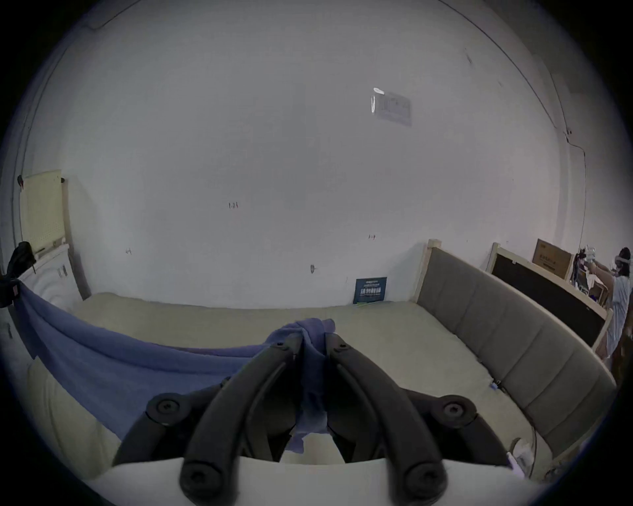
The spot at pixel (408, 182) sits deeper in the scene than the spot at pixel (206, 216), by 14.6 cm.
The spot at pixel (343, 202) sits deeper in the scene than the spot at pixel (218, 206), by 11.3 cm.
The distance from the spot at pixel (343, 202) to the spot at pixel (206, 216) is 59.9 cm.
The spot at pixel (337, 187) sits 78.1 cm from the camera.
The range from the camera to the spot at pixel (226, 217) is 71.6 cm.
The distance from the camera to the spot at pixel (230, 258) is 77.2 cm.
